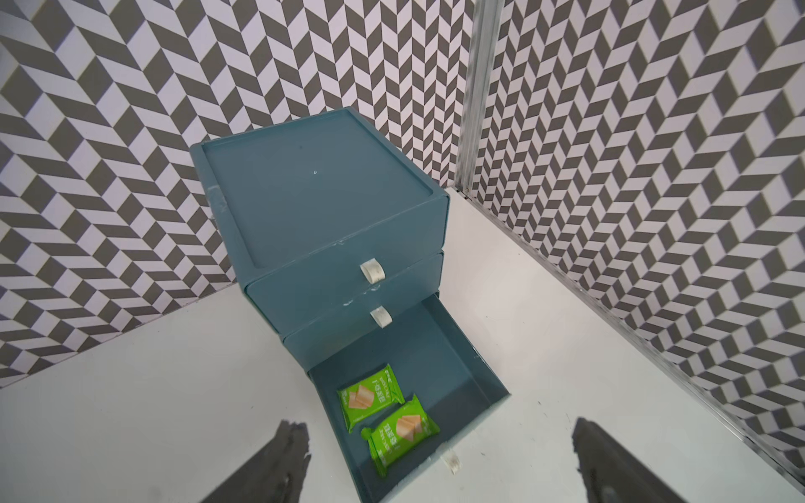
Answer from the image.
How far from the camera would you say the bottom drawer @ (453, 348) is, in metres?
0.422 m
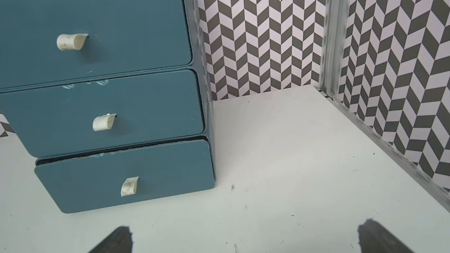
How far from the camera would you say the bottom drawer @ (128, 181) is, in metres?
0.255 m
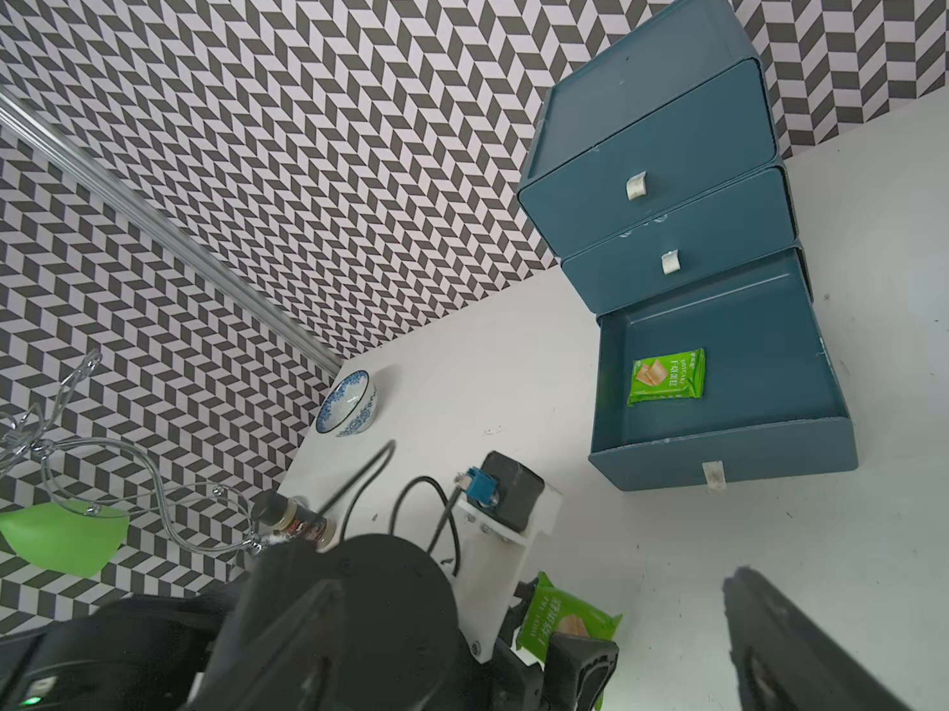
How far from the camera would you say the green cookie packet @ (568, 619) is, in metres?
0.288 m
